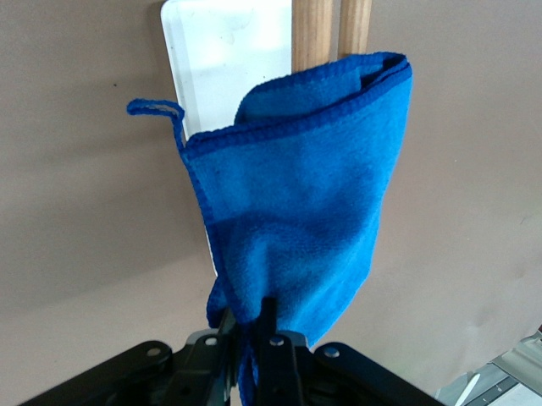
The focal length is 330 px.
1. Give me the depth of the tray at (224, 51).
approximately 23.6 centimeters
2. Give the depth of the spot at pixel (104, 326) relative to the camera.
approximately 30.7 centimeters
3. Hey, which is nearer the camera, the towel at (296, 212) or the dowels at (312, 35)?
the dowels
